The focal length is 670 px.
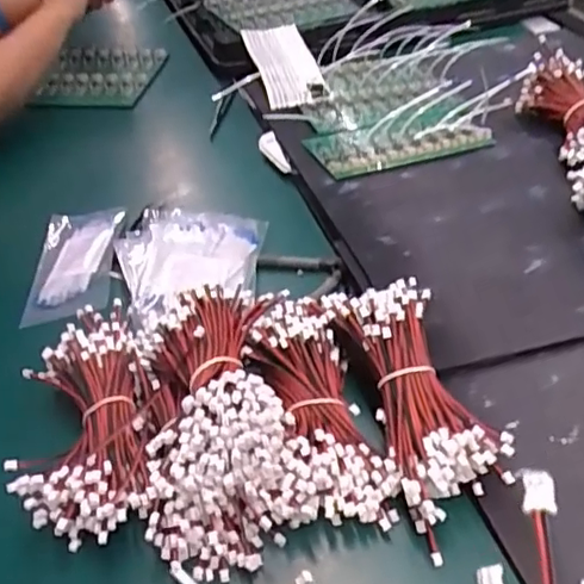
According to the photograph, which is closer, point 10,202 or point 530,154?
point 530,154

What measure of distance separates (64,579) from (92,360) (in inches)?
5.78

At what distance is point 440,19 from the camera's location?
2.868 ft

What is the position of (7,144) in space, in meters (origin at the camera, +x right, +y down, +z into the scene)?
(-0.363, -0.188, 0.865)

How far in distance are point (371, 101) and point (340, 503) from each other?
0.515 meters

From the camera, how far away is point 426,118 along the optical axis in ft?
2.339

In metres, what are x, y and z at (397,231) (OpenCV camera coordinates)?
(0.094, -0.054, 0.598)

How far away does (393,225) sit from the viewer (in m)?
0.603

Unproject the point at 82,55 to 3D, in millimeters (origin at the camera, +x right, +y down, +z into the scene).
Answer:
(-285, -322, 922)

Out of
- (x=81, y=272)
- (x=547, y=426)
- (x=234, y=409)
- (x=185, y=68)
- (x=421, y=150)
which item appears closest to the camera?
(x=234, y=409)

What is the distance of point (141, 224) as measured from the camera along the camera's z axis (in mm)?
653

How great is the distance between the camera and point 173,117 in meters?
0.821

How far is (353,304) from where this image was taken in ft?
1.580

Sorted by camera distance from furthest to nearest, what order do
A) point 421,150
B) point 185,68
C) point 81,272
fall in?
point 185,68
point 421,150
point 81,272

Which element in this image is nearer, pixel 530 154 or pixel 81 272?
pixel 81 272

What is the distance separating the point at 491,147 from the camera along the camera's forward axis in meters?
0.717

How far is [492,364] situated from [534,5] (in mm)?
678

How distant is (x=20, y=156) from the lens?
865 mm

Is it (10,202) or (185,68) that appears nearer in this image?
(10,202)

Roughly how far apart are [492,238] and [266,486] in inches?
12.37

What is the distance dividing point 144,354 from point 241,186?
0.317 m

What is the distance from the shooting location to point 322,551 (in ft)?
1.449

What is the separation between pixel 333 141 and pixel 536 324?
0.304 m
